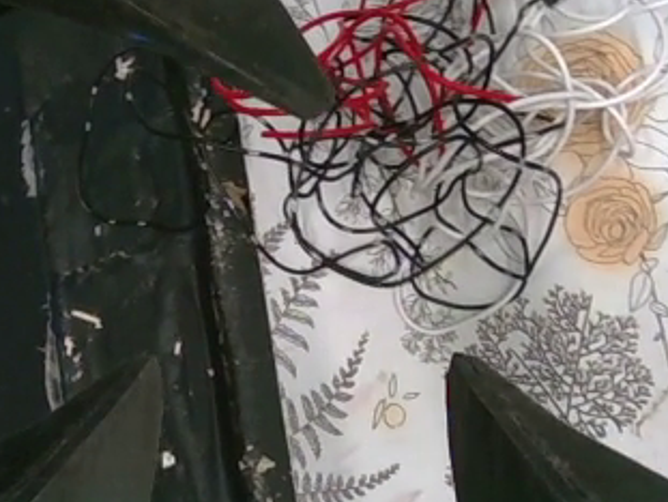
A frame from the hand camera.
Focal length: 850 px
[INFO] the spot at x=334, y=264 z-depth (cm): 28
[INFO] farther item, the spot at x=334, y=290 vs the spot at x=69, y=494: spot at x=334, y=290
[INFO] the spot at x=364, y=52 depth (cm): 28
[INFO] nearer item, the spot at x=666, y=9 vs the spot at x=39, y=316: spot at x=666, y=9
[INFO] camera-to-spot at x=295, y=462 distance (cm): 28
